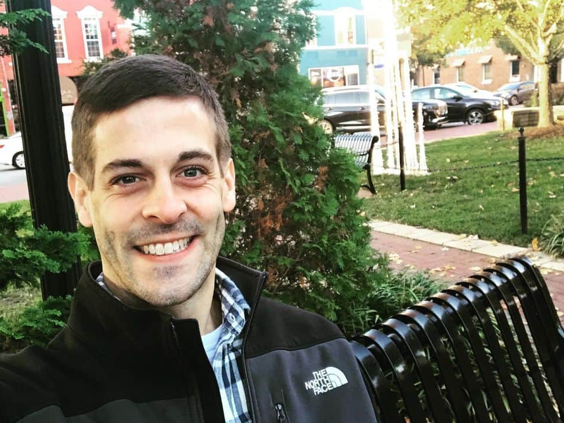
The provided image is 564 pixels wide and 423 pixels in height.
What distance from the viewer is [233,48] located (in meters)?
3.06

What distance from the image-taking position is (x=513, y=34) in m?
16.9

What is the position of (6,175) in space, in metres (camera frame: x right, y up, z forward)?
(-4.42, 0.58, 8.66)

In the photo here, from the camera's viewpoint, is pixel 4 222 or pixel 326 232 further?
pixel 326 232

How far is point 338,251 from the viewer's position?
3190 millimetres

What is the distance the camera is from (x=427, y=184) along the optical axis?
34.2 feet

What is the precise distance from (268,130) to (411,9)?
48.4 ft

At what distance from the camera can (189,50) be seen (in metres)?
3.10

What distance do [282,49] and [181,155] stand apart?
187 cm

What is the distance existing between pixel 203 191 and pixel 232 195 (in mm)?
280

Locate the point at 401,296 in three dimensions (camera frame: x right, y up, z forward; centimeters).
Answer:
(86, -62, 393)

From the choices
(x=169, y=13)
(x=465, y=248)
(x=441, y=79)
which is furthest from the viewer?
(x=441, y=79)

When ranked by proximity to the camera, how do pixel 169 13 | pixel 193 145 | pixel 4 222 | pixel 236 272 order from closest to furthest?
pixel 193 145 → pixel 236 272 → pixel 4 222 → pixel 169 13

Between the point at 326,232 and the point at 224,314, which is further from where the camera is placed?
the point at 326,232

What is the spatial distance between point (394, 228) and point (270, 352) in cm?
650

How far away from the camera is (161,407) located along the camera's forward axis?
1420mm

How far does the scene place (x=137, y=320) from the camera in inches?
56.9

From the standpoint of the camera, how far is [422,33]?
19.1m

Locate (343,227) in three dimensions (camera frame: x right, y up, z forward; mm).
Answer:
(373, -95, 3327)

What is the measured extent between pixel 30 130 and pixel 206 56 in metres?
1.05

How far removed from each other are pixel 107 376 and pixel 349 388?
0.75 meters

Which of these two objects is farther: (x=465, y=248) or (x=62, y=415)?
(x=465, y=248)

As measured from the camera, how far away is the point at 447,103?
75.4 ft
